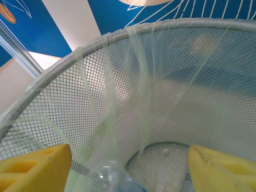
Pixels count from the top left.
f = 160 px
[request] Where is the bin near 180,80 left-right relative to the gripper fingers, and how far? Round it.
[reply] Right: 7 cm
[request] Find the distance between the bin near 180,80 and the camera. Round it.
[reply] 20 cm
